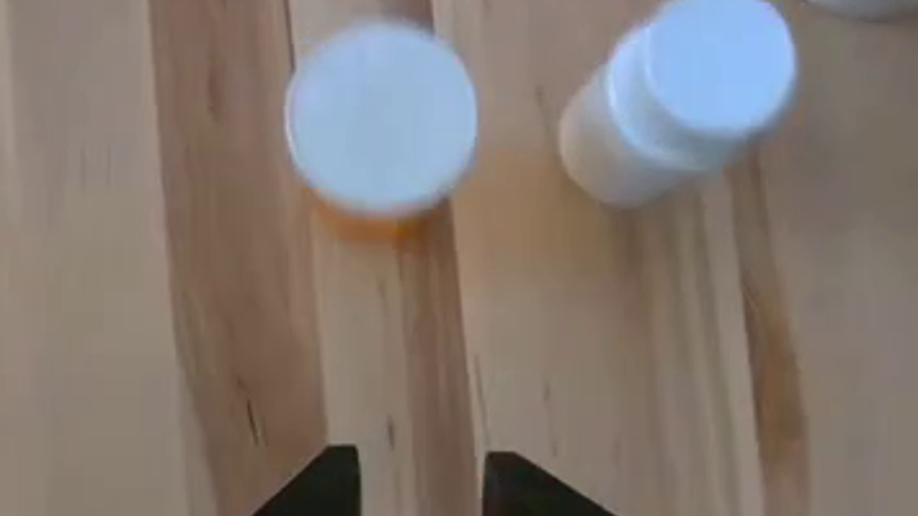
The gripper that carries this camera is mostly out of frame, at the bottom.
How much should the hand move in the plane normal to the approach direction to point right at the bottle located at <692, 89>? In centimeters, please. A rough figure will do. Move 7 cm to the right and 5 cm up.
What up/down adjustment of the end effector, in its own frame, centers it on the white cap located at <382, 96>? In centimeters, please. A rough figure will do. Go 4 cm up.
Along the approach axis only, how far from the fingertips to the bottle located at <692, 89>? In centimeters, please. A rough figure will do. Still 10 cm.
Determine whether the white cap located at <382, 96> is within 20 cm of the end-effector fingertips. yes
